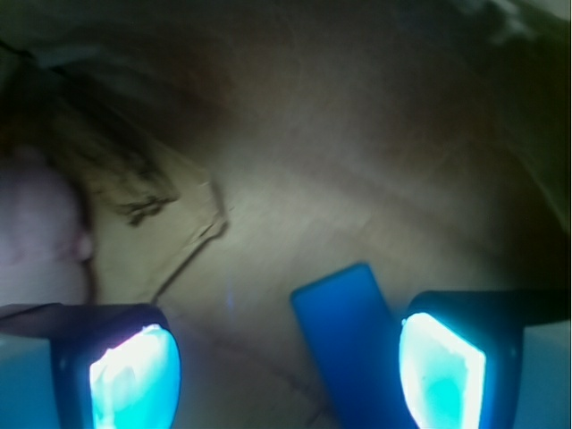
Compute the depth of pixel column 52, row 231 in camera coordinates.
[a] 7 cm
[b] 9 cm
[b] 9 cm

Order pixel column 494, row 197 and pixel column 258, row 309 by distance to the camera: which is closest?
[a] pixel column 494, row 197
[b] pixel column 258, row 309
[a] pixel column 494, row 197

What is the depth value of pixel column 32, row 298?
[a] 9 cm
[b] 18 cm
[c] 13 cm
[a] 9 cm

